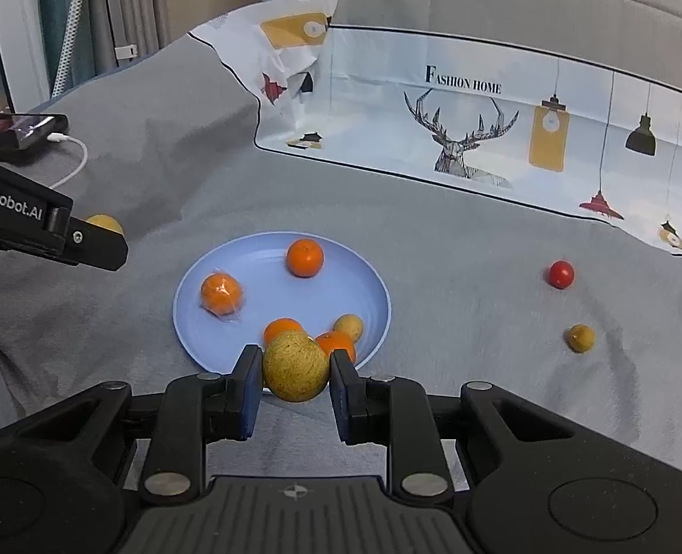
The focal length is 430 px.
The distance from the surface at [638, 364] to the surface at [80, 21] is 111.0 cm.
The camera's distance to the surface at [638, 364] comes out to 36.9 cm.
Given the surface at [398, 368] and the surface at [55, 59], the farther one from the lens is the surface at [55, 59].
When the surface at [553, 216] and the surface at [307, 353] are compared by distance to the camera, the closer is the surface at [307, 353].
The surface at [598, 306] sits 43.3 cm from the camera.
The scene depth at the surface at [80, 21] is 68.9 cm.
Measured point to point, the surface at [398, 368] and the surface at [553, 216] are 35.0 cm apart.
